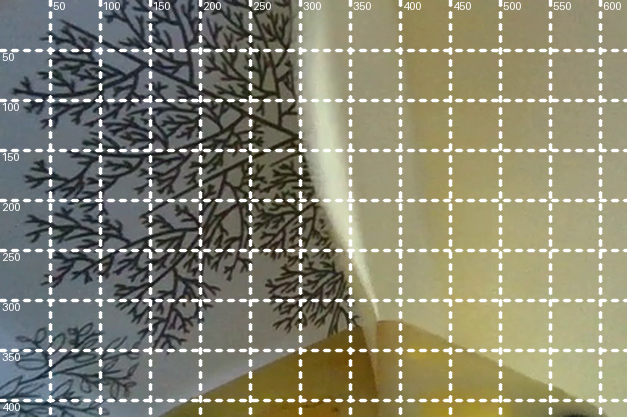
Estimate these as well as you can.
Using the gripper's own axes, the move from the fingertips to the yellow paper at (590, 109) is 49 millimetres right, 19 millimetres up and 56 millimetres forward.
